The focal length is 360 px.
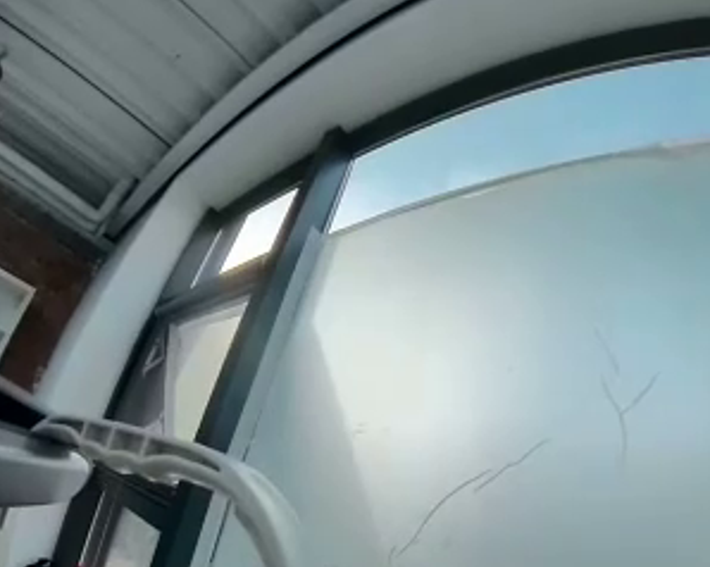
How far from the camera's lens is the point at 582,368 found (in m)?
0.50

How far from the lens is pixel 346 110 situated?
1.42m

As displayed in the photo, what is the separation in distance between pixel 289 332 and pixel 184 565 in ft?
2.19

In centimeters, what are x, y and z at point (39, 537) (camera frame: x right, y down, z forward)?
(-125.9, 91.1, 84.7)

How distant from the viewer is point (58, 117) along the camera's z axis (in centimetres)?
177.5

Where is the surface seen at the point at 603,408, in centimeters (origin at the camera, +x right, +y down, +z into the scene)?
(36.4, 15.6, 44.7)

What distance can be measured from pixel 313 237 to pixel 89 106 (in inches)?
66.56

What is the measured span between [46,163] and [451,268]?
2.75 meters

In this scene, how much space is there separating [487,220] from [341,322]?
0.41 m

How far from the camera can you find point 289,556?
2.99 inches

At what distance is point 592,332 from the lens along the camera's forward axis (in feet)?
1.74

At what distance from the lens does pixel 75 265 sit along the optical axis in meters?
2.14

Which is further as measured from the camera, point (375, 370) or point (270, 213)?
point (270, 213)

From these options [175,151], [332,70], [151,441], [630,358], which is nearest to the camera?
[151,441]

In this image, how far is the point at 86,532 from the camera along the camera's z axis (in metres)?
0.95

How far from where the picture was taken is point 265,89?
4.834 feet

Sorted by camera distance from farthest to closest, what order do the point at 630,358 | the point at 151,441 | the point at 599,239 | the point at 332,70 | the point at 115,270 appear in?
the point at 115,270, the point at 332,70, the point at 599,239, the point at 630,358, the point at 151,441

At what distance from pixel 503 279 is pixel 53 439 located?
0.72 metres

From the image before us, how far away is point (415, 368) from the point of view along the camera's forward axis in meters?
0.68

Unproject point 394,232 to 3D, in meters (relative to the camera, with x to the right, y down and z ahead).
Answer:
(0.105, -0.138, 0.998)

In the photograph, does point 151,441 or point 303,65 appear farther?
point 303,65

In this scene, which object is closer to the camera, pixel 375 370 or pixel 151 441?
pixel 151 441

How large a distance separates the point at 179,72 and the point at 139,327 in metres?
1.25
